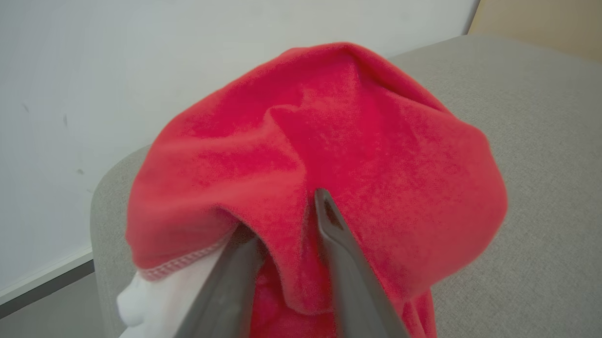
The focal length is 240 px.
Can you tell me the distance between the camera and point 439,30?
0.704m

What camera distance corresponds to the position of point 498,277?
146 millimetres

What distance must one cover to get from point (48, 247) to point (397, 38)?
932 millimetres

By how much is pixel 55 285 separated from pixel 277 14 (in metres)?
0.724

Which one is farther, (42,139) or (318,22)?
(318,22)

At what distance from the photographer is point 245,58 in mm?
455

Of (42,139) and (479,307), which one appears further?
(42,139)

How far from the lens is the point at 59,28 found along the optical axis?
298mm

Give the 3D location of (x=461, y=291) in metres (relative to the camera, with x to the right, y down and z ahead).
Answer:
(0.105, 0.079, 0.142)

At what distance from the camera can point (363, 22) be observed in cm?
54.5

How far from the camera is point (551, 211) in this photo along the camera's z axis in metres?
0.180

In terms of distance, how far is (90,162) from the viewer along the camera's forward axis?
1.315 ft

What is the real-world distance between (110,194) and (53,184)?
0.867 ft

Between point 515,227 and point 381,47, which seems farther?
point 381,47

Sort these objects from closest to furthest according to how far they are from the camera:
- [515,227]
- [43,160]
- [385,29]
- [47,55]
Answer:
[515,227] → [47,55] → [43,160] → [385,29]

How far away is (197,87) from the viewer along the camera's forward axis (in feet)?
1.434

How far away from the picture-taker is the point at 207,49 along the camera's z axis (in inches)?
16.29

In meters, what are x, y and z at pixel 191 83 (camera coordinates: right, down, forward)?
(-0.197, -0.153, 0.428)

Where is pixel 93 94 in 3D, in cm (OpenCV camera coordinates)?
(-32.0, -11.6, 35.7)

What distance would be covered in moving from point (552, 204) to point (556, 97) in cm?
20.3

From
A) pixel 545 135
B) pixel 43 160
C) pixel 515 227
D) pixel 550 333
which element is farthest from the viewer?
pixel 43 160

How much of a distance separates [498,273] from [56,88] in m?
0.554
